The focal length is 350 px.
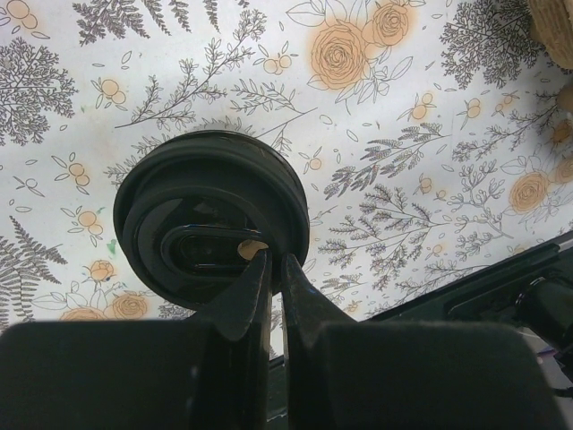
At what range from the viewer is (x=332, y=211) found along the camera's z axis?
289 mm

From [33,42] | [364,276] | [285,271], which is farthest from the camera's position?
[364,276]

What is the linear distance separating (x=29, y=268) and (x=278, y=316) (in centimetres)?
20.2

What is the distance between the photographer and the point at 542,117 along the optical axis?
0.29m

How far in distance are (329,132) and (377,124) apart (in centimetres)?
3.9

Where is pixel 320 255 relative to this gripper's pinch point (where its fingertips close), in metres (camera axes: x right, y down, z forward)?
(0.037, 0.014, 0.154)

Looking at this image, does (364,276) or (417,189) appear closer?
(417,189)

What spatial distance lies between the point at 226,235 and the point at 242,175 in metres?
0.03

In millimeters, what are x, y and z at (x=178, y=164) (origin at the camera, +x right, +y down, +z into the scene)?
(-40, -21, 138)

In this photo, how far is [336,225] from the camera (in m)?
0.29

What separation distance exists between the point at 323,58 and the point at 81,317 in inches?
10.80

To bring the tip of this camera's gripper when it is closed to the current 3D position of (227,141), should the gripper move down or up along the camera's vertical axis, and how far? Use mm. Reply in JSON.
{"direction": "up", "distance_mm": 48}

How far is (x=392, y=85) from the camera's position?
0.842 ft

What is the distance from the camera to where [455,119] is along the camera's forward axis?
0.28m

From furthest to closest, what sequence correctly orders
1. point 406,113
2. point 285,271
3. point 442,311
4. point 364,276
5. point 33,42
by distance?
point 442,311, point 364,276, point 406,113, point 33,42, point 285,271

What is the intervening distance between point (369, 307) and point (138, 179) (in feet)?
0.86

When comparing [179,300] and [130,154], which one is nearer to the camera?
[179,300]

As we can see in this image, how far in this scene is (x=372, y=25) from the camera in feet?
0.78

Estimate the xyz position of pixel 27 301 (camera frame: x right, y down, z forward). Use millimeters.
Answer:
(-197, 65, 270)

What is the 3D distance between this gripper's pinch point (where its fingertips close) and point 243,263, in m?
0.01

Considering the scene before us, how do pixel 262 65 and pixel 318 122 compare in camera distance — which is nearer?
pixel 262 65

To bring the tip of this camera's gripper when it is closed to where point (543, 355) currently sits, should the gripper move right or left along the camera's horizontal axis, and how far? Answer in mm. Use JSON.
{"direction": "right", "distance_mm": 25}

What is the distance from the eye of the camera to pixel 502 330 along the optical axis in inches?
1.31

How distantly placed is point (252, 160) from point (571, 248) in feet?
1.25

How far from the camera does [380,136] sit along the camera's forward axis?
0.27 metres

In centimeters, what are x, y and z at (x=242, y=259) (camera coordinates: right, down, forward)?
(-1.6, 1.8, 15.4)

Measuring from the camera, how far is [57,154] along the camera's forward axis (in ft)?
0.77
